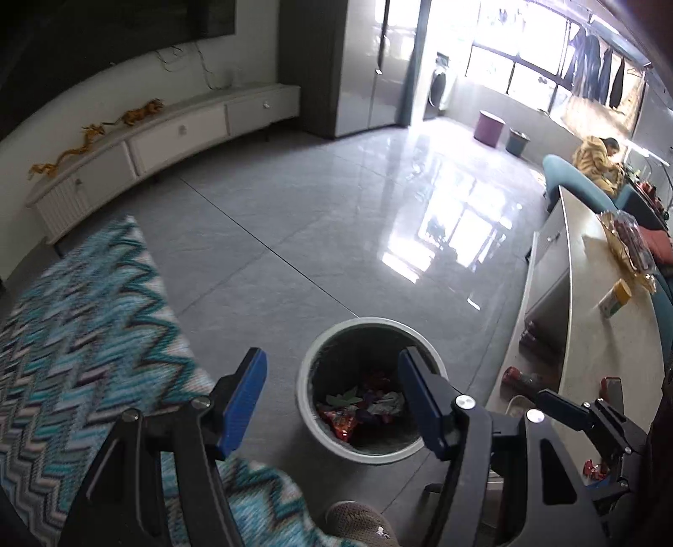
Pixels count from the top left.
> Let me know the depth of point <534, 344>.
Depth: 0.542m.
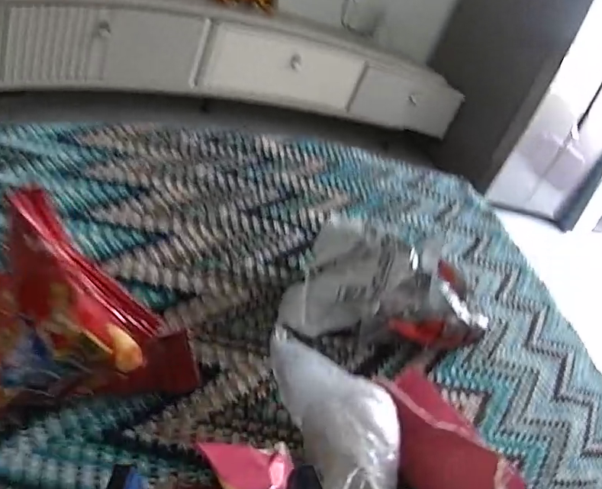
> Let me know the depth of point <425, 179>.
Depth: 0.431m.
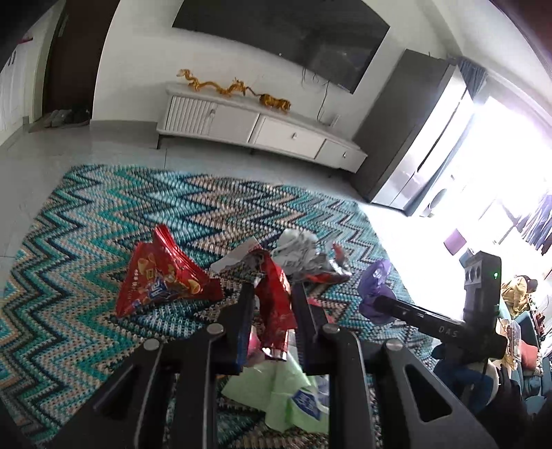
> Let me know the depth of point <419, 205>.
Depth: 2.236m.
